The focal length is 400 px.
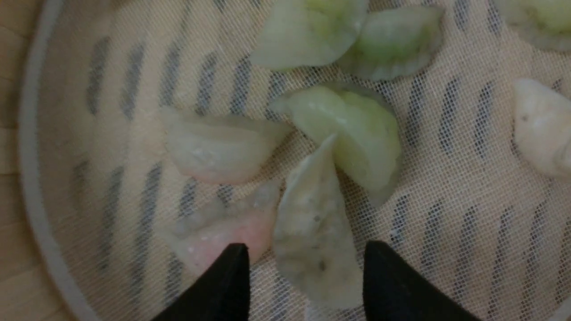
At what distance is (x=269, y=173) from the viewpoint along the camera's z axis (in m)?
0.15

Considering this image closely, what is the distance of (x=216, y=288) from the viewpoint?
8.5 centimetres

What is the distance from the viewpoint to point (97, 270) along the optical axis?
6.17 inches
